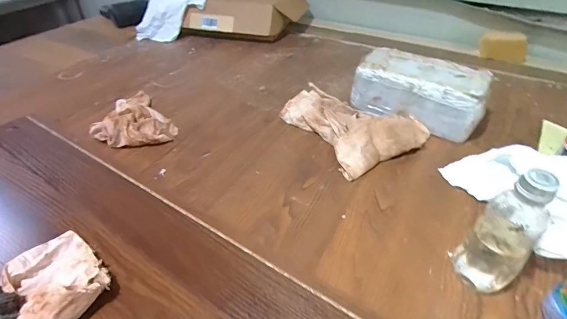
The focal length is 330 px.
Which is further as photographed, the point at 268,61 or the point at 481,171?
the point at 268,61

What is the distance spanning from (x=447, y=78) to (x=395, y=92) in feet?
0.299

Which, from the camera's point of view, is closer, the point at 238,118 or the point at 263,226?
the point at 263,226

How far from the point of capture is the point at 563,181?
0.452 m

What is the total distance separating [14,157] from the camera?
56.5 cm

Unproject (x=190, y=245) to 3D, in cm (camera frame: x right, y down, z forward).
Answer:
(-11.9, 10.9, 41.9)

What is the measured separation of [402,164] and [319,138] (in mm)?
157

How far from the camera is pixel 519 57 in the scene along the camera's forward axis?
2.926 ft

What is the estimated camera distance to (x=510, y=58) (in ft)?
2.952

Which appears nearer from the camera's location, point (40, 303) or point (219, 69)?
point (40, 303)

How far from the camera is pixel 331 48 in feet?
3.283

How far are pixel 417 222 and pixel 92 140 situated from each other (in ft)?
1.918

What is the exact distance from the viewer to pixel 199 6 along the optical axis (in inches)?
44.00

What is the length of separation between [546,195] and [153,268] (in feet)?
1.376

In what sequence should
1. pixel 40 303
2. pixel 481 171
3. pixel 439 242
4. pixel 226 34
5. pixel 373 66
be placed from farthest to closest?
1. pixel 226 34
2. pixel 373 66
3. pixel 481 171
4. pixel 439 242
5. pixel 40 303

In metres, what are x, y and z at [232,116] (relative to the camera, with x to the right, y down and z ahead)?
(-0.110, -0.092, 0.702)

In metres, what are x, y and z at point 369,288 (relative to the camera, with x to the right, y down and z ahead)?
(0.103, 0.154, 0.394)

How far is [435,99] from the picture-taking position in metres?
0.594

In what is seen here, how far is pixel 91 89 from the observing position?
32.37 inches

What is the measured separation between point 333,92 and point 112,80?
573 mm

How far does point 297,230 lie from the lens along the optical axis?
0.463 m

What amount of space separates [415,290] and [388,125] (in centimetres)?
28.2

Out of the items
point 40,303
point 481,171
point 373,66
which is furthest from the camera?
point 373,66
